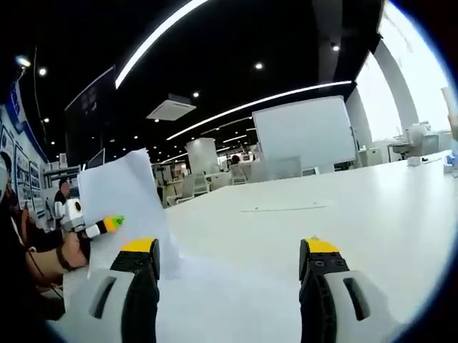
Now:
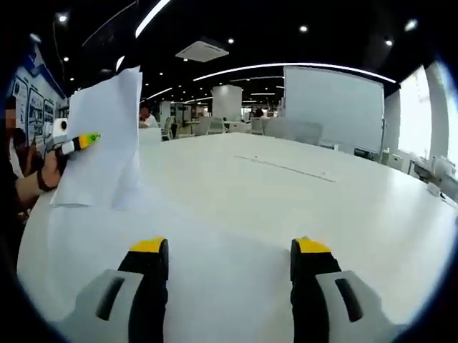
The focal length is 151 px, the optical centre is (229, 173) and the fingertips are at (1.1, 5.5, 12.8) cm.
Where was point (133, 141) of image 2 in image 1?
[160, 219]
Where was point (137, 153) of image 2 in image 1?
[168, 229]
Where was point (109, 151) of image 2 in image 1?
[138, 230]
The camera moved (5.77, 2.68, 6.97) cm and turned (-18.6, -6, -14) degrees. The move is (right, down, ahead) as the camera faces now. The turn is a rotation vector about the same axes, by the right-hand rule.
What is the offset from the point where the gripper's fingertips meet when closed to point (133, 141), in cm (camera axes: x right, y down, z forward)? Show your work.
Same point in image 1: (160, 219)
Lens distortion: too large to triangulate
Depth: about 23.4 cm
Right of the camera: about -17.7 cm
Down from the camera: about -5.9 cm
From the fingertips = (right, down, depth) - fingertips = (-17.7, -5.9, 23.4) - (1.1, 5.5, 12.8) = (-18.8, -11.4, 10.6) cm
Between the fingers? no
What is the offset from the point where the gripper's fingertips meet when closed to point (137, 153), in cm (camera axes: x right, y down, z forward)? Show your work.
Same point in image 1: (168, 229)
Lens distortion: too large to triangulate
Depth: about 23.1 cm
Right of the camera: about -16.3 cm
Down from the camera: about -3.6 cm
From the fingertips = (right, down, depth) - fingertips = (-16.3, -3.6, 23.1) - (1.1, 5.5, 12.8) = (-17.4, -9.1, 10.3) cm
Between the fingers? no
